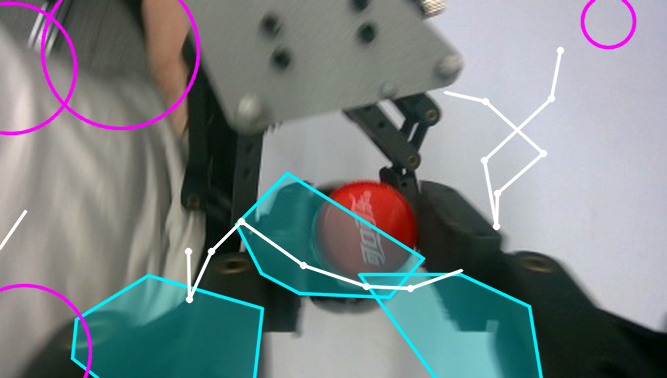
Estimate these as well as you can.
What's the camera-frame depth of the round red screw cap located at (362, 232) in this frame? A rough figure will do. 10 centimeters
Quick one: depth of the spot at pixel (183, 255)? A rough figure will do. 31 centimeters
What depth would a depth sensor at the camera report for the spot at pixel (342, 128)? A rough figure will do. 33 centimeters
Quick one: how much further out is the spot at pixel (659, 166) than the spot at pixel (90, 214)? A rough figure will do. 6 centimeters
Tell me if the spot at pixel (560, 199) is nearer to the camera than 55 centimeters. Yes
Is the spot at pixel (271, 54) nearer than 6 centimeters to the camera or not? No
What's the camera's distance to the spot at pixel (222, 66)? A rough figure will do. 11 centimeters
